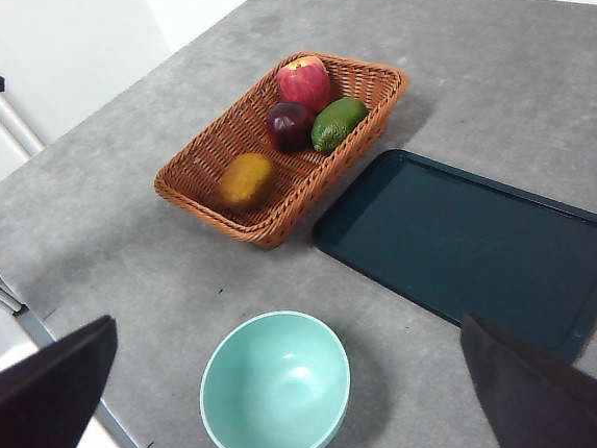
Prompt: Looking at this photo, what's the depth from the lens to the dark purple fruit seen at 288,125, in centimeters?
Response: ~56.3 centimeters

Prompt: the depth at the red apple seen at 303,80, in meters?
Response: ~0.593 meters

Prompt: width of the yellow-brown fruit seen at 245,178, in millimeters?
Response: ~65 millimeters

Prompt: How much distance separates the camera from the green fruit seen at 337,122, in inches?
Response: ~21.4 inches

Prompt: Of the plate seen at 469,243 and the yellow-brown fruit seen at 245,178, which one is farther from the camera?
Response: the yellow-brown fruit

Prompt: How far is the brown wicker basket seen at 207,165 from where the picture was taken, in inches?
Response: ~23.6 inches

